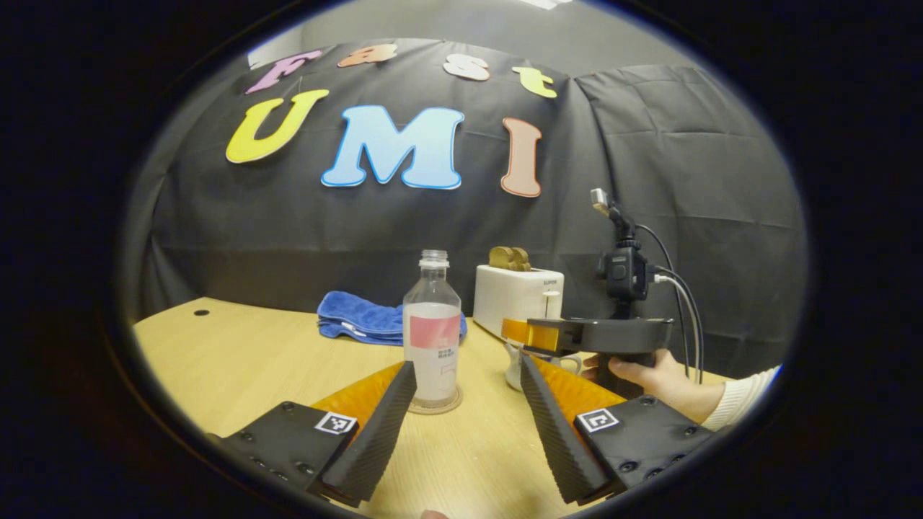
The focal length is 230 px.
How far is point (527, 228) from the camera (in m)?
0.649
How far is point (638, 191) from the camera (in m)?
0.599
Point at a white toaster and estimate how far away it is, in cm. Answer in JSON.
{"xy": [517, 296], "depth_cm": 45.0}
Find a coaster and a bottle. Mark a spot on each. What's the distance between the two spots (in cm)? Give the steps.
Coaster: at (418, 409), depth ≈ 22.5 cm
Bottle: at (430, 300), depth ≈ 22.4 cm
Difference across the image ≈ 16.2 cm
Depth difference = 22.5 - 22.4 = 0.1 cm
Distance = √(difference across the image² + depth difference²) = √(16.2² + 0.1²) = 16.2 cm
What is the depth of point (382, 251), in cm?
57.0
